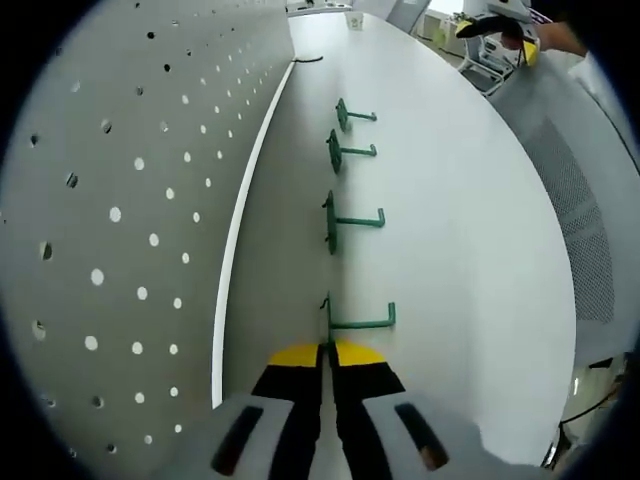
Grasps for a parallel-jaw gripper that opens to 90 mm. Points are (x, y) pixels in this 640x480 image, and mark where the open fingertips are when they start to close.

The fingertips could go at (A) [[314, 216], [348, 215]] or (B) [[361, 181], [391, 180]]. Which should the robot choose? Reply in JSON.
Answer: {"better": "A", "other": "misses"}

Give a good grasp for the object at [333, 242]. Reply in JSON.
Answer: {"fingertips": [[302, 222], [360, 219]]}

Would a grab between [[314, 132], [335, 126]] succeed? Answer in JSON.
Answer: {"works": false, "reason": "misses"}

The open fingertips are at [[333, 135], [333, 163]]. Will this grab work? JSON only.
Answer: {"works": false, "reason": "slips"}

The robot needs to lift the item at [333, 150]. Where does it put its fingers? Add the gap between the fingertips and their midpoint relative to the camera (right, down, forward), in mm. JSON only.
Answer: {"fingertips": [[315, 152], [350, 147]], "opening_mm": 33, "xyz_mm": [9, -86, 179]}

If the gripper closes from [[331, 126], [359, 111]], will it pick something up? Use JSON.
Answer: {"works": false, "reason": "slips"}

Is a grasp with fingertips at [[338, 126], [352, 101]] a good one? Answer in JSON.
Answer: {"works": false, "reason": "slips"}

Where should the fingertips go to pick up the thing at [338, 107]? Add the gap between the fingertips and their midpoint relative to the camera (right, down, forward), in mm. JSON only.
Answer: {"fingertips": [[326, 118], [366, 118]], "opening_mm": 44, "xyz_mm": [25, -136, 197]}

